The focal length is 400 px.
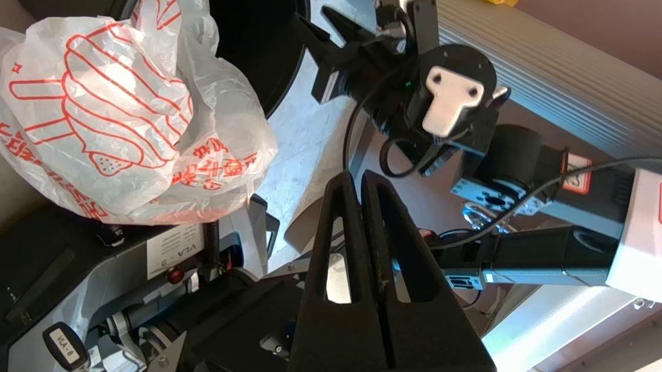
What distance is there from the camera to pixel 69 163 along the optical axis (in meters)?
0.33

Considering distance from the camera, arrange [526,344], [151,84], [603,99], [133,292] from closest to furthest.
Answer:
[151,84]
[133,292]
[603,99]
[526,344]

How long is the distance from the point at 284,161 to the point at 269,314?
71.2 centimetres

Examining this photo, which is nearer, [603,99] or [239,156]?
[239,156]

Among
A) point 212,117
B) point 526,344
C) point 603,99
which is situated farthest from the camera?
point 526,344

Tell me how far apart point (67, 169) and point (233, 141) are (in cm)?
15.8

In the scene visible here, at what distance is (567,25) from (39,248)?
1153 mm

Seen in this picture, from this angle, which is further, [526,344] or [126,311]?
[526,344]

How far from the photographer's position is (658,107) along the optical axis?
2.124 feet

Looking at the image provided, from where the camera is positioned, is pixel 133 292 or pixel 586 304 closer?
pixel 133 292

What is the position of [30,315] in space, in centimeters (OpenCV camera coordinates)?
(-36.6, 15.8, 46.6)

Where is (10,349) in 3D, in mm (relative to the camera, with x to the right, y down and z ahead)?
(-395, 201, 468)

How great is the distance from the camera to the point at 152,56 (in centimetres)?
32.1

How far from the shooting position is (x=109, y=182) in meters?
0.35

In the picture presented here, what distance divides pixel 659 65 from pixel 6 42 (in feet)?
3.84

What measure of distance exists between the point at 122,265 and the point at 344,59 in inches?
15.10

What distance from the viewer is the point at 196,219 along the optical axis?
0.45m

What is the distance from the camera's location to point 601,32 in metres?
0.94

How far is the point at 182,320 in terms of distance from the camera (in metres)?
0.55

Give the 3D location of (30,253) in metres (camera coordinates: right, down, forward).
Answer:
(-0.399, 0.089, 0.510)

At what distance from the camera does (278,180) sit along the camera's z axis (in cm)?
120.9

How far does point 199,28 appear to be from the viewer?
466 mm

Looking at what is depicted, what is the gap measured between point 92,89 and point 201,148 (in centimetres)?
11.8
